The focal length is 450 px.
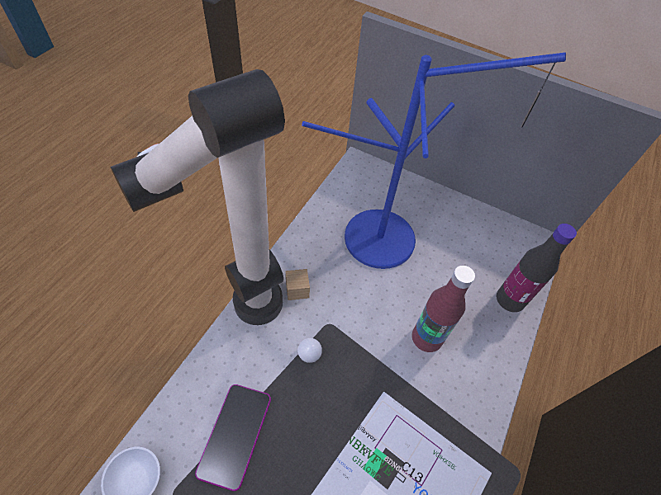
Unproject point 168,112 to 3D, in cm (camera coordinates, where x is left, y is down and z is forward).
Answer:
(90.3, -75.1, 251.5)

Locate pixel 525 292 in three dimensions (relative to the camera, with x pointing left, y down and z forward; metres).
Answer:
(-0.360, 0.083, 0.836)

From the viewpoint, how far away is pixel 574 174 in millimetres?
895

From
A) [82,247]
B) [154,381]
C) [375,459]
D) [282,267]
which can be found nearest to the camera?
[375,459]

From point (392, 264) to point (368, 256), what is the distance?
0.176 feet

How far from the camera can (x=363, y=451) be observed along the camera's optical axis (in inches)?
28.88

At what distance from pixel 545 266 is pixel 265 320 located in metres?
0.503

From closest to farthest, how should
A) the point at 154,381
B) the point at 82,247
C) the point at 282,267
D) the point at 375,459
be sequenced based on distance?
the point at 375,459, the point at 282,267, the point at 154,381, the point at 82,247

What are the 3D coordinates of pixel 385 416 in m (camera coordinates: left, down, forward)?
(-0.093, 0.287, 0.768)

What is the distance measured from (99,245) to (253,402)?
5.064 feet

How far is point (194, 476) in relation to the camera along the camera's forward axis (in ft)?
2.292

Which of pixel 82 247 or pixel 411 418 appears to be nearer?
pixel 411 418

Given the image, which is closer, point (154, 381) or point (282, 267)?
point (282, 267)

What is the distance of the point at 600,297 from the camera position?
2.001 metres

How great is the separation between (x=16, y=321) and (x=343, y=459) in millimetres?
1629

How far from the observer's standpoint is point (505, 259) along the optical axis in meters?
0.971

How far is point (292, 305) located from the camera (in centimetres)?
87.7

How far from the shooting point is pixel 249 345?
2.709 ft

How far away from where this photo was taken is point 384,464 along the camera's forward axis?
0.724 metres

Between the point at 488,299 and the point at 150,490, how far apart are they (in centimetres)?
68.3

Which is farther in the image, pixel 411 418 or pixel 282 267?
pixel 282 267

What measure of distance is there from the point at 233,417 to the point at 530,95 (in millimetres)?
769

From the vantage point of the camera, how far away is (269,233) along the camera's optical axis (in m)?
2.086
